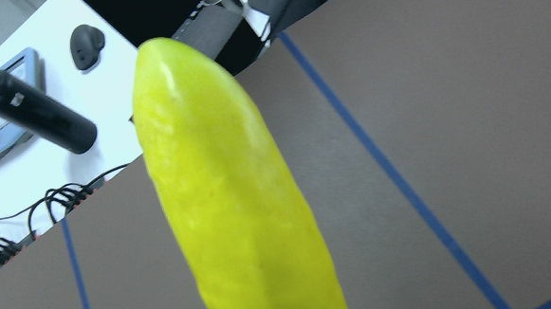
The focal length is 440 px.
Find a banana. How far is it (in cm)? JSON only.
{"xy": [238, 211], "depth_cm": 11.3}
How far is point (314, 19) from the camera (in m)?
0.53
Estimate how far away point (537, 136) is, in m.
0.38
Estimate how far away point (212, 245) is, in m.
0.12
